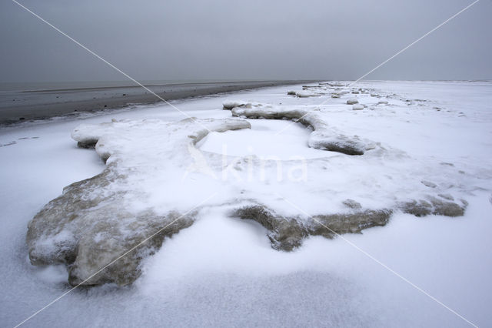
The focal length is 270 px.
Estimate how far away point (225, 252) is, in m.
1.971
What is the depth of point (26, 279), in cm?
181.7
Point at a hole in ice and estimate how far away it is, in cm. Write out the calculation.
Position in the image: (264, 141)
Edge pixels: (198, 142), (337, 153)
Span in the image = sqrt((337 - 198)^2 + (153 - 142)^2) = 139 px
Physical span: about 198.4 cm
Depth = focal length * physical span / span in the image = 270 * 198.4 / 139 = 385.4 cm
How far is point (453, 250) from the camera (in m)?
1.986
